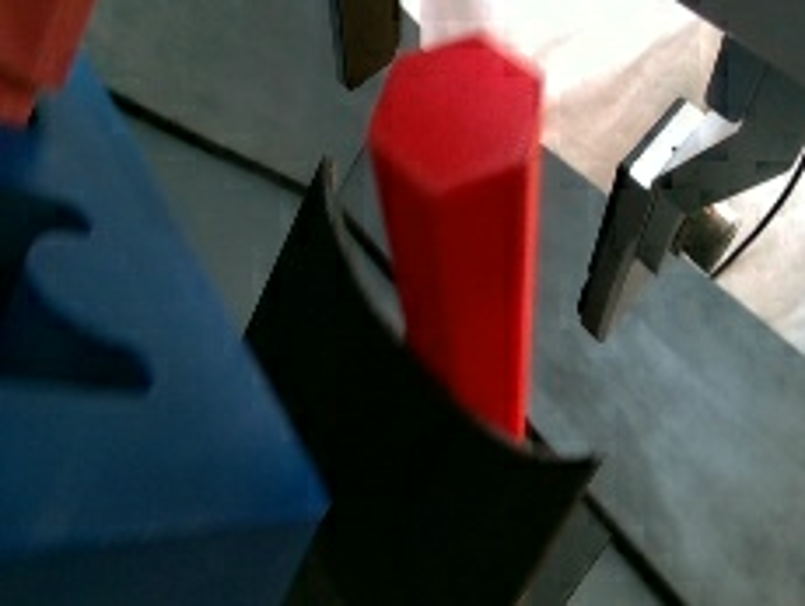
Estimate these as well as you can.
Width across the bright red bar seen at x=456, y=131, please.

3.4 centimeters.

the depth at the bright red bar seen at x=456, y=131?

11.8 centimeters.

